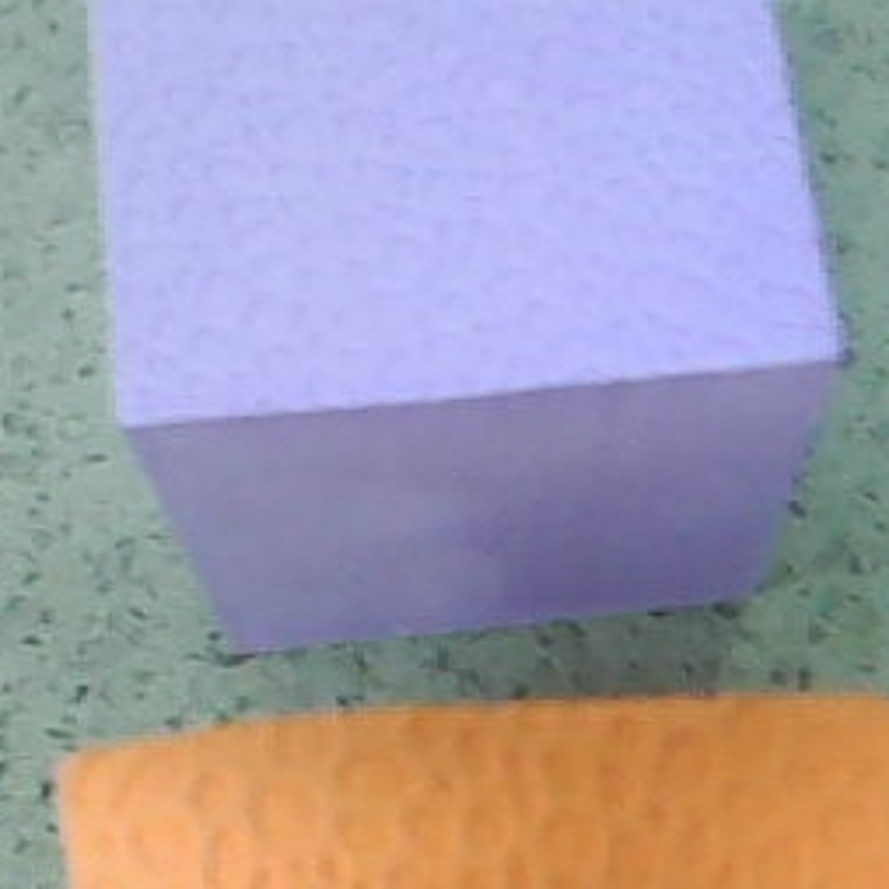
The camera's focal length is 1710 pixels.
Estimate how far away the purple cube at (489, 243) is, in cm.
14.2
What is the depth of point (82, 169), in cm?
21.3
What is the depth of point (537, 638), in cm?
19.5
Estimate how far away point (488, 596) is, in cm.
18.5
